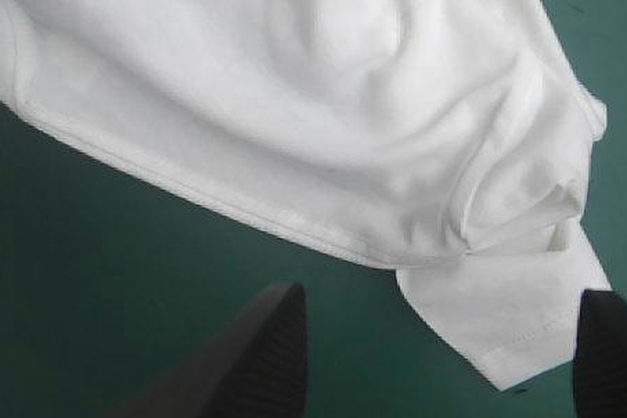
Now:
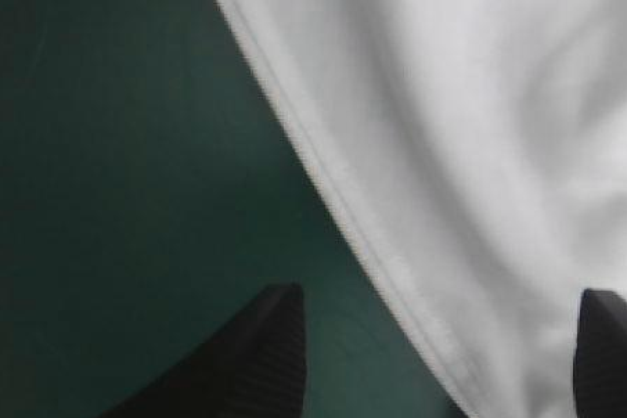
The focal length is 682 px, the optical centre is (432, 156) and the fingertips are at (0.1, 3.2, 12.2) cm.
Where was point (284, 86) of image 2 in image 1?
[142, 164]
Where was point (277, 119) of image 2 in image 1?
[152, 185]
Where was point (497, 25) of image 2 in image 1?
[222, 33]
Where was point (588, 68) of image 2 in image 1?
[288, 15]
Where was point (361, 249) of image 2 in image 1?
[257, 222]
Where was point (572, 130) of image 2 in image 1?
[306, 58]
